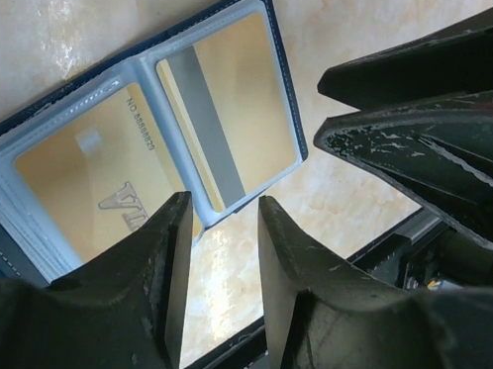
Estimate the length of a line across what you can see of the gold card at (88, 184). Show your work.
Physical size ~ 5.3 cm
Edge pixels: (47, 212), (162, 136)
Size in the image = sqrt((162 - 47)**2 + (212 - 136)**2) = 138 px
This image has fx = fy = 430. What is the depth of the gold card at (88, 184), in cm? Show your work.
Distance = focal length * physical size / size in the image = 430 * 5.3 / 138 = 16.5 cm
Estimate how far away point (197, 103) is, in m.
0.187
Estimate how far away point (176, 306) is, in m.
0.111
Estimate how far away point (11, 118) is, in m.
0.147
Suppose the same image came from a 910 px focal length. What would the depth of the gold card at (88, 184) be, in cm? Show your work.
Distance = focal length * physical size / size in the image = 910 * 5.3 / 138 = 34.9 cm
